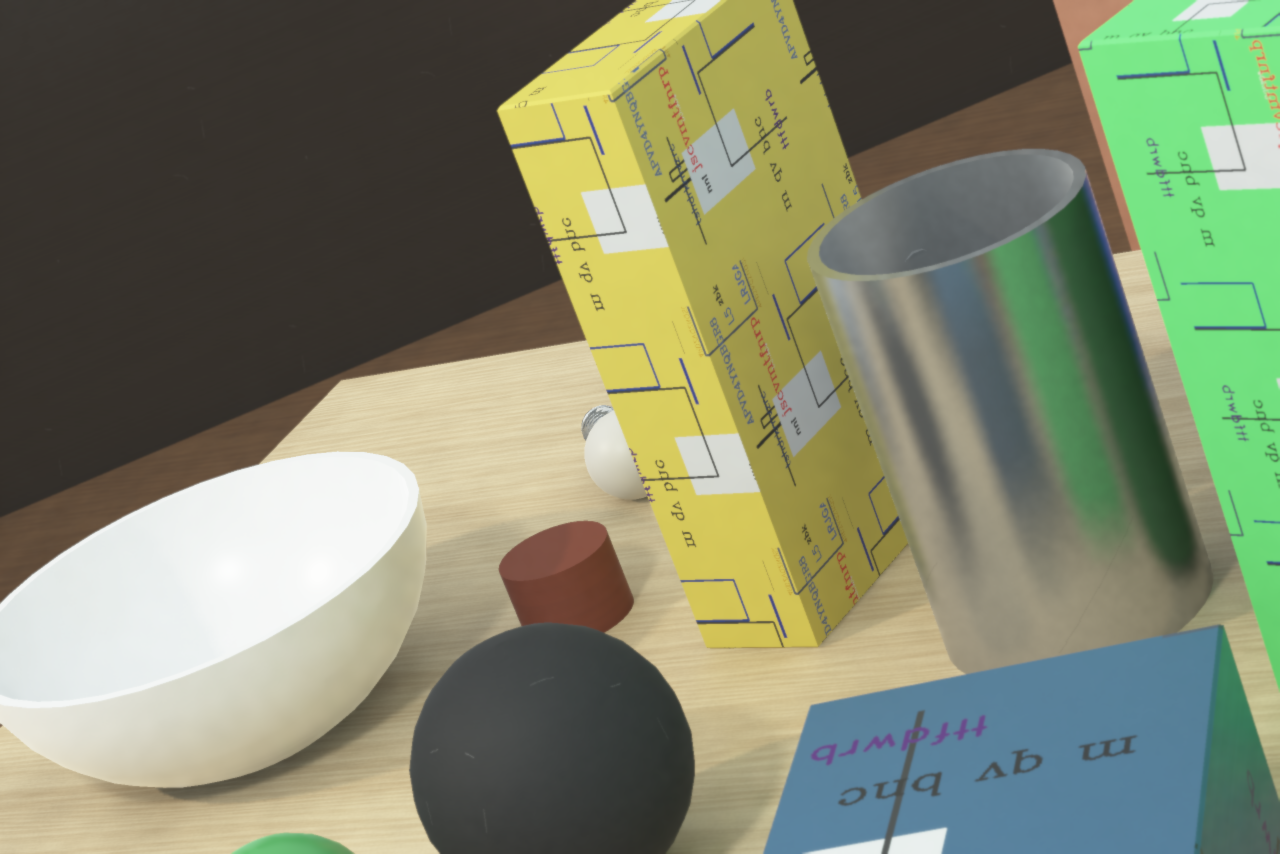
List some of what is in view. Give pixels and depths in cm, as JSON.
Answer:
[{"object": "cylinder", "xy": [567, 577], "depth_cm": 86.3}, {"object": "ball", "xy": [552, 748], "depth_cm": 70.3}]

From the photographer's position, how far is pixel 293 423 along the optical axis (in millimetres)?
4004

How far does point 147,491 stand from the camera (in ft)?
13.011

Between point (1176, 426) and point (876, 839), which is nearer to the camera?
point (876, 839)

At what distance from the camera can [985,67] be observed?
4190 mm

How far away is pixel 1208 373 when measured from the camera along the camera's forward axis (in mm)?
647

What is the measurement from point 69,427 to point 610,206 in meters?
3.358

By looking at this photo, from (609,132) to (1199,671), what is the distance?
0.226 meters

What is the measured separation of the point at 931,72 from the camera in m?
4.174

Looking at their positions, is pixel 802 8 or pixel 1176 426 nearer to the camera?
pixel 1176 426

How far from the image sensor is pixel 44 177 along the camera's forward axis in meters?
3.950

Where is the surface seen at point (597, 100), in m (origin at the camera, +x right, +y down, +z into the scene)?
(-0.010, -0.079, 0.763)

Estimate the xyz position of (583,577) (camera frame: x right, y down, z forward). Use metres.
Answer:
(-0.016, 0.041, 0.865)

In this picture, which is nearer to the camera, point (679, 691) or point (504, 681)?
point (504, 681)

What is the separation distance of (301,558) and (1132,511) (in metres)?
0.288

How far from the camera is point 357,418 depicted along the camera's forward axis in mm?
1096

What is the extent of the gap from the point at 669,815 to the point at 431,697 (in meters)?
0.062

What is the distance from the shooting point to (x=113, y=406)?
4.060 m
